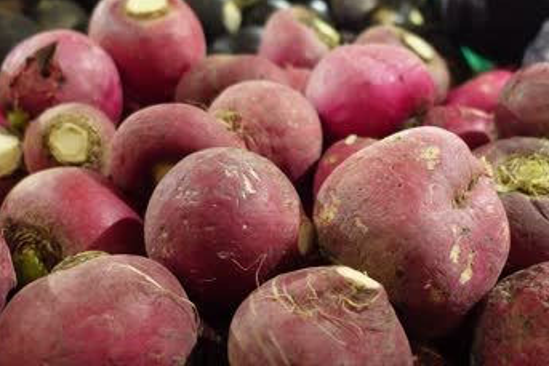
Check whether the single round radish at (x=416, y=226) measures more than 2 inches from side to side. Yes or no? Yes.
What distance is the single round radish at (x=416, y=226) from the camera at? The z-distance from the camera to the single round radish at (x=416, y=226) is 50.8 centimeters.
